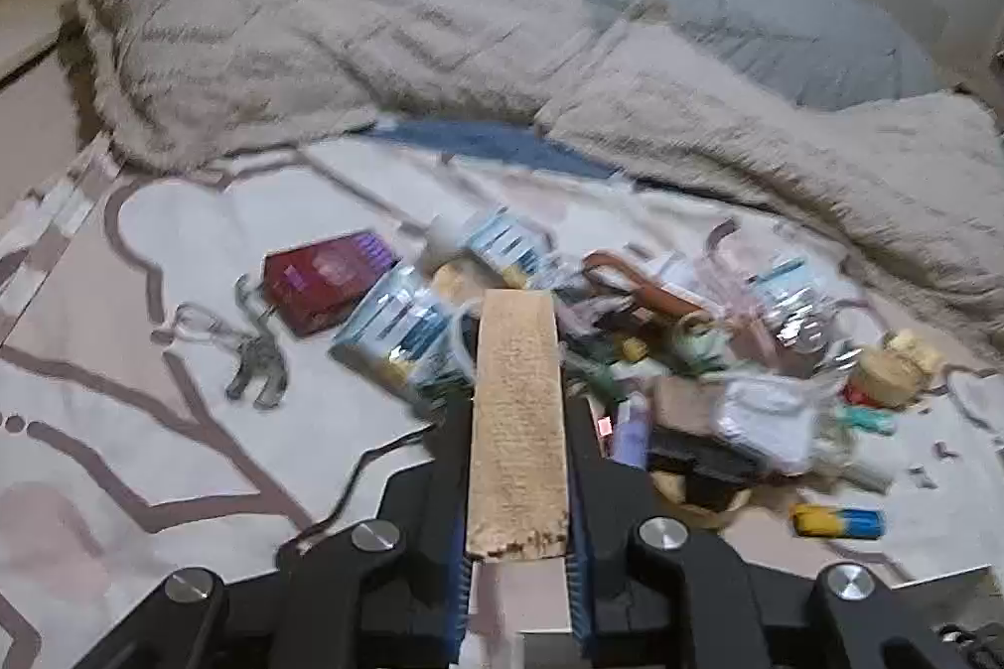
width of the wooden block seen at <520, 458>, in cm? I'd say 1.7 centimeters.
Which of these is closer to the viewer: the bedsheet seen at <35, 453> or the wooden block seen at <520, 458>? The nearer one is the wooden block.
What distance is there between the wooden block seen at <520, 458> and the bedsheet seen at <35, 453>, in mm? Just about 255 millimeters.
